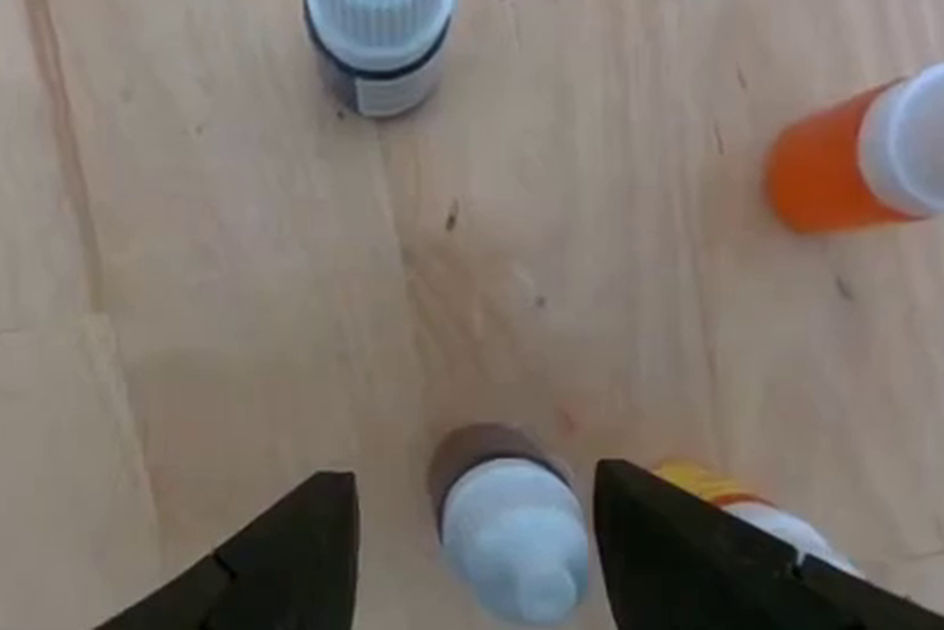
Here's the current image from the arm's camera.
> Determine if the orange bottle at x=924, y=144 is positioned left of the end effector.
nope
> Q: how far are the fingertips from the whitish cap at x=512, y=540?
19 mm
